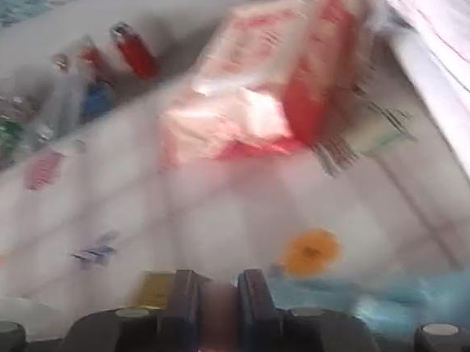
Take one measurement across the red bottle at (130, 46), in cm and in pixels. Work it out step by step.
Physical span ~ 20.4 cm
Endpoints: (115, 25), (153, 78)
Span in pixels = sqrt((153 - 115)**2 + (78 - 25)**2) = 65 px
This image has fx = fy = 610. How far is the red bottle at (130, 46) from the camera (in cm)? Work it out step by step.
Depth = focal length * physical span / span in pixels = 610 * 20.4 / 65 = 191.4 cm
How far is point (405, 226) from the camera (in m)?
0.32
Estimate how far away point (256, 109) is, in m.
0.41
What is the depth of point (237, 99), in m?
0.41
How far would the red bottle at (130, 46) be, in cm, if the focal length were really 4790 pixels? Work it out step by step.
Depth = focal length * physical span / span in pixels = 4790 * 20.4 / 65 = 1503.3 cm
